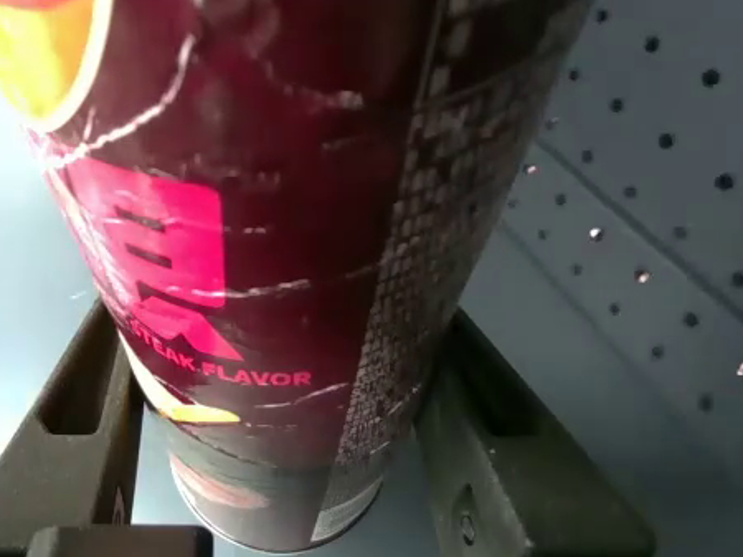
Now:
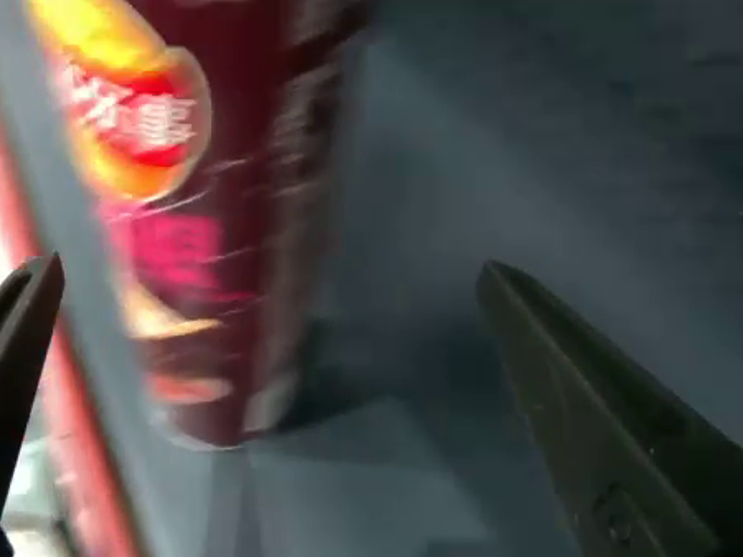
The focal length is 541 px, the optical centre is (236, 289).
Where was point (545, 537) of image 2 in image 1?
out of view
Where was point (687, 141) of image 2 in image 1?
[698, 281]
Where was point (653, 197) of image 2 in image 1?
[660, 338]
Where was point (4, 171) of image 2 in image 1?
out of view
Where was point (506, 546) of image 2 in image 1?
out of view
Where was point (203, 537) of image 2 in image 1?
out of view
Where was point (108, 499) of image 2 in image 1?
out of view
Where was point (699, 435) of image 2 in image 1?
on the gripper
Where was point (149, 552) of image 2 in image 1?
out of view
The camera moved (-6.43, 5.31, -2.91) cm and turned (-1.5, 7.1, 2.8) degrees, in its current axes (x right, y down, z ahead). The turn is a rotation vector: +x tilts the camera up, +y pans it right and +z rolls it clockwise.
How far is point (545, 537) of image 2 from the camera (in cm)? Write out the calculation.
Match in image 1: out of view, so can't triangulate
Depth ≈ 21.3 cm
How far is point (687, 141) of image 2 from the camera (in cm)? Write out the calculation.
Match in image 1: (698, 281)
Lens distortion: small
With the camera's turn undone = (698, 281) rotated by (1.5, -7.1, -2.8) degrees = (592, 249)
Shift in y = 249 - 141 = 108 px
Pixels from centre = 249 - 289 = -40 px
Depth = (focal length · move down - pixels from centre · move ahead) / shift = (541 · 5.31 - (-40) · (-2.91)) / 108 = (2872.71 - 116.4) / 108 = 2756.31 / 108 = 25.5 cm
